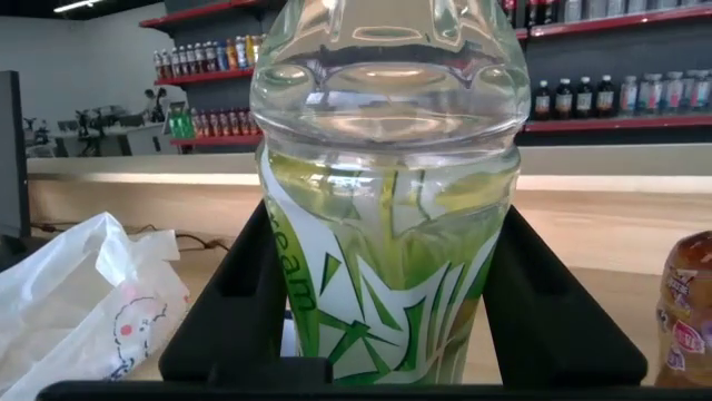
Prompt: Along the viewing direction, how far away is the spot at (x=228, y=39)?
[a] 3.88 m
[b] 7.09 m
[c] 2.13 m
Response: [c] 2.13 m

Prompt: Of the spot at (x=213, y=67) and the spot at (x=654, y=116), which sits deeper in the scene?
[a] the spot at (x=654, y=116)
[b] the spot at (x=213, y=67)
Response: [b] the spot at (x=213, y=67)

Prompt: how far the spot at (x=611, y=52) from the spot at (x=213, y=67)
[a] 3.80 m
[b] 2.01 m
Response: [b] 2.01 m

